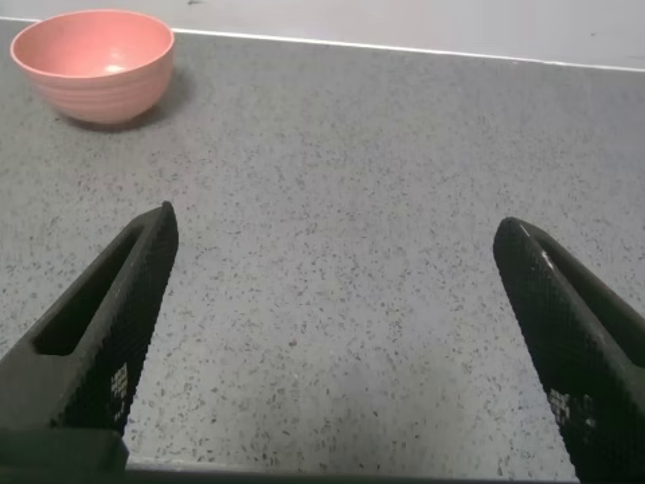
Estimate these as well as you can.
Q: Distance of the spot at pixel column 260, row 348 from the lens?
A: 275 millimetres, roughly.
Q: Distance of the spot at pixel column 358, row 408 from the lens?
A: 255 millimetres, roughly.
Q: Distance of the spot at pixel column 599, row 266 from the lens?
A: 355 millimetres, roughly.
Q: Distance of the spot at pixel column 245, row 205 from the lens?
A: 368 millimetres, roughly.
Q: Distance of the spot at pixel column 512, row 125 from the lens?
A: 495 millimetres, roughly.
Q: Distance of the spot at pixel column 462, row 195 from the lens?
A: 402 millimetres, roughly.
